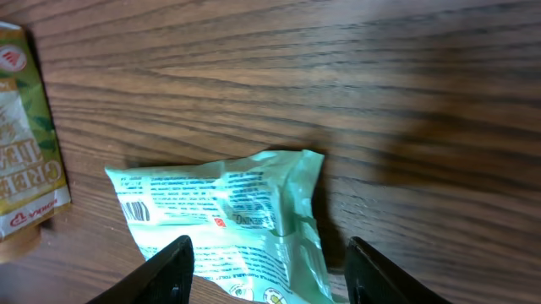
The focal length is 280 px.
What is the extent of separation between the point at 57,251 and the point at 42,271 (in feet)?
0.20

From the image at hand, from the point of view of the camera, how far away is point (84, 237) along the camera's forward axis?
9.01 inches

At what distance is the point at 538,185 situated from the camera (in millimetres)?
90

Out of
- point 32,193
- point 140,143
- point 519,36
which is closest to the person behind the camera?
point 519,36

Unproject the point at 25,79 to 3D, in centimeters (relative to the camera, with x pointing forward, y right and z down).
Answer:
(17.1, -15.3, -4.5)

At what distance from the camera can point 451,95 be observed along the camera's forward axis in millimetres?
92

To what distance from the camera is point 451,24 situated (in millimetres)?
86

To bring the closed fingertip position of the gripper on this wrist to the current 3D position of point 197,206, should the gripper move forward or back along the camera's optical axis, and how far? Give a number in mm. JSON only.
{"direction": "forward", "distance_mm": 29}

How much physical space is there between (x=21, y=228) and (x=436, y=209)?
252 millimetres

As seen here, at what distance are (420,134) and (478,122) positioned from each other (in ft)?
0.06

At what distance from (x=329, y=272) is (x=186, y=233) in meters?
0.07

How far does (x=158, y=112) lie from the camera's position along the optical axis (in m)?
0.15

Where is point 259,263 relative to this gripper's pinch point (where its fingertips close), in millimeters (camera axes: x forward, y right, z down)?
(24, -3, 14)

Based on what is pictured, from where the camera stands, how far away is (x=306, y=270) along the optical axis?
0.380 ft

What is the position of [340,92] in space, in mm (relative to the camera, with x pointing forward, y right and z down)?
(106, 28, -23)

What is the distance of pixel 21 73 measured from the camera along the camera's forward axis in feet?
0.55

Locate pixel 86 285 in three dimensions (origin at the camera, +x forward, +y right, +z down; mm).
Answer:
(260, -174, 129)

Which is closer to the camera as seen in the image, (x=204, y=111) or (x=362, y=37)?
(x=362, y=37)

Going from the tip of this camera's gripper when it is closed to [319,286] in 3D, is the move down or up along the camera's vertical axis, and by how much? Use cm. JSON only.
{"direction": "down", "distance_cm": 2.3}

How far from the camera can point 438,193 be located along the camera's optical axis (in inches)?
4.10

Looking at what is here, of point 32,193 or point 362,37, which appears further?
point 32,193

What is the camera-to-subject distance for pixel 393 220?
115 millimetres

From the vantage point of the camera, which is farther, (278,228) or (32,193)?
(32,193)

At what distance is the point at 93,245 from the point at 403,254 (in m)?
0.23

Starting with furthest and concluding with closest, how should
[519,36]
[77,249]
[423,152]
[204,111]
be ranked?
[77,249], [204,111], [423,152], [519,36]

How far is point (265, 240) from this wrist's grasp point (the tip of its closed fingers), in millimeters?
19

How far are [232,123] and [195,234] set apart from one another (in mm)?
56
